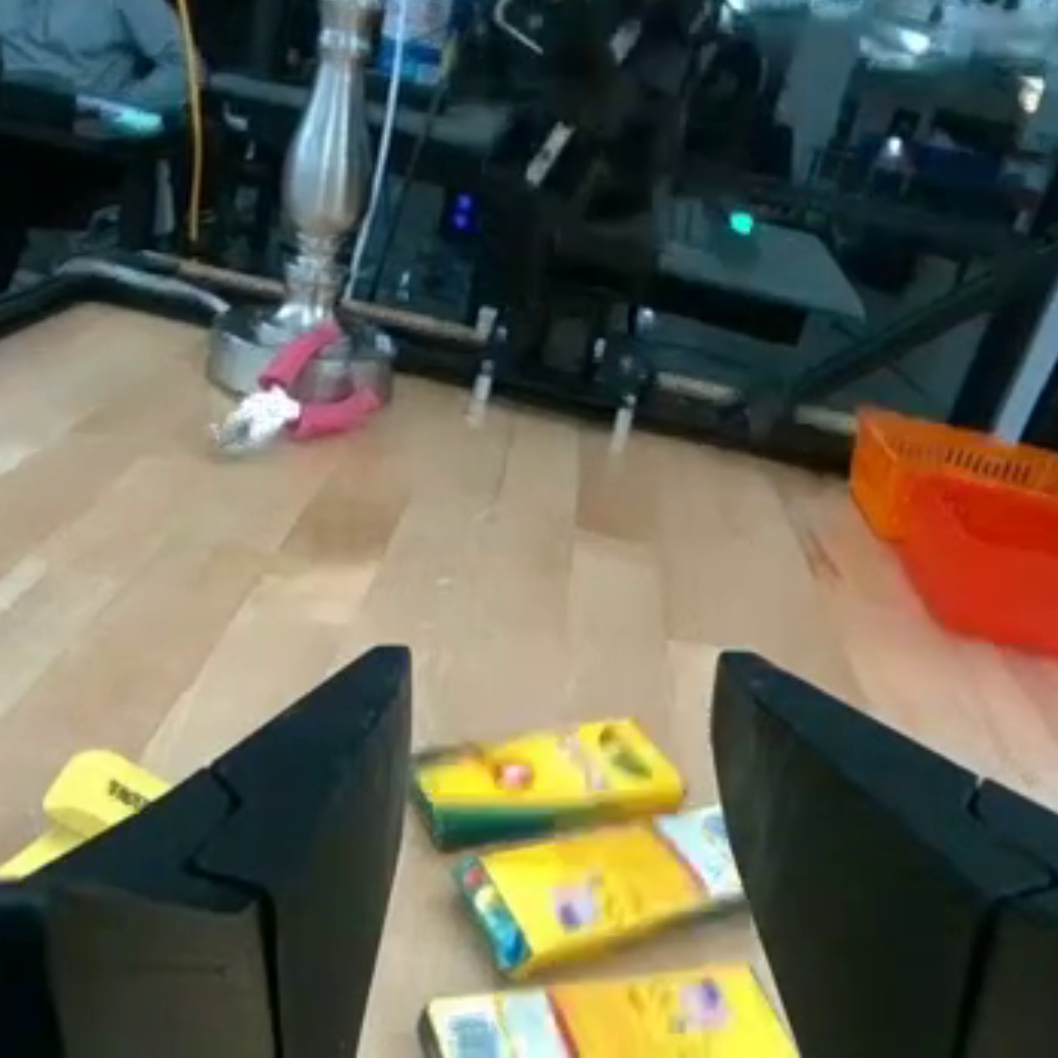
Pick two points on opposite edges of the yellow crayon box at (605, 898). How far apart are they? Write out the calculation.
True span: about 3.5 cm
Endpoints: (585, 834), (620, 944)
Apparent span = sqrt((620 - 585)^2 + (944 - 834)^2) = 115 px
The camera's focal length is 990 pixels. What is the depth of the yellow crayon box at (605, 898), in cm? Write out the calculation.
Distance from the camera = focal length * true span / apparent span = 990 * 3.5 / 115 = 30.1 cm
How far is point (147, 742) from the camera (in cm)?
33.2
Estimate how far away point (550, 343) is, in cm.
74.3
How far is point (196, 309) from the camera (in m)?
0.751
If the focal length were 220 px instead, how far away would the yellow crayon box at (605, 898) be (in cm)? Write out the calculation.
Distance from the camera = focal length * true span / apparent span = 220 * 3.5 / 115 = 6.7 cm
